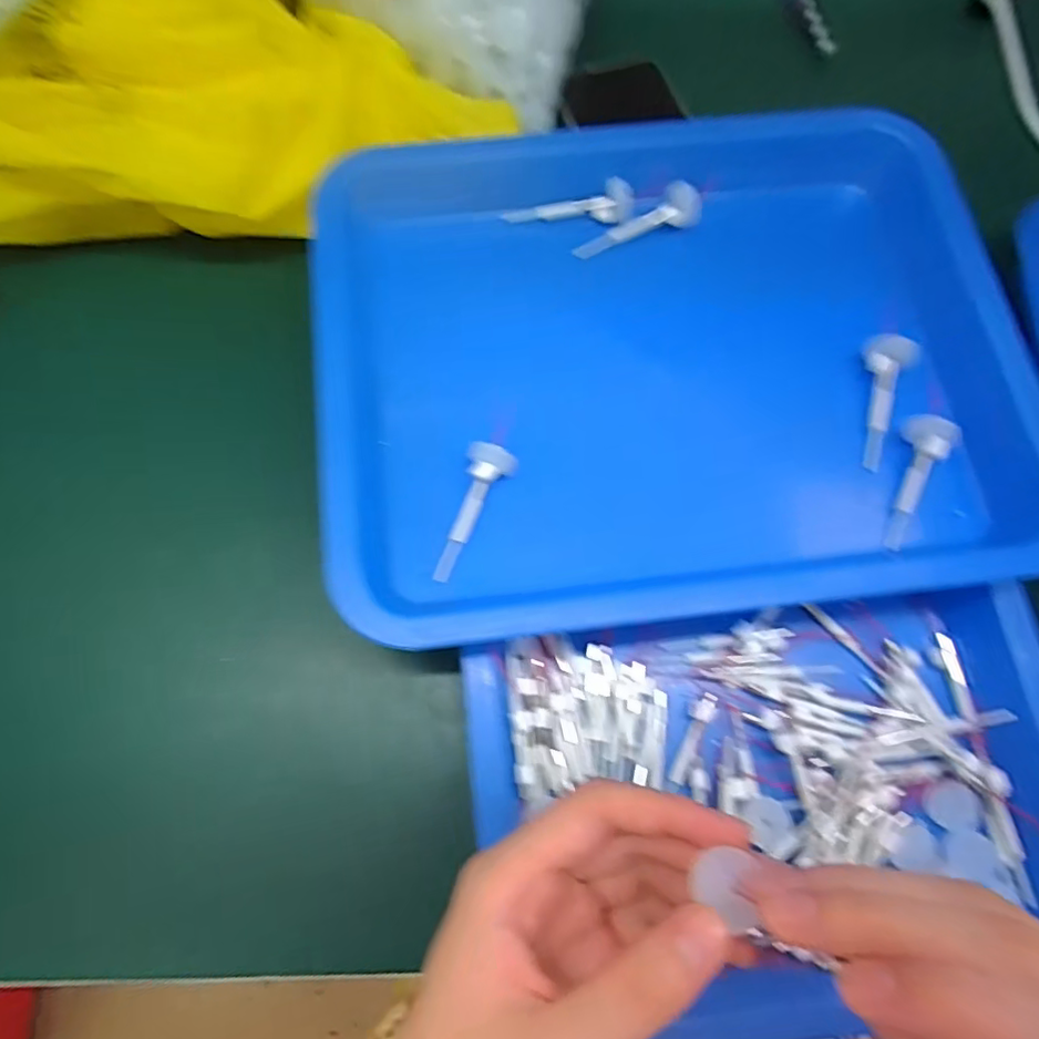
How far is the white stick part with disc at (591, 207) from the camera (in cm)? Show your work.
Endpoints: (510, 224), (631, 186)
Physical span ≈ 6.8 cm
Span in pixels = √((631 - 510)² + (224 - 186)²) = 127 px
Focal length ≈ 640 px
Depth = focal length × physical span / span in pixels = 640 × 6.8 / 127 = 34.3 cm
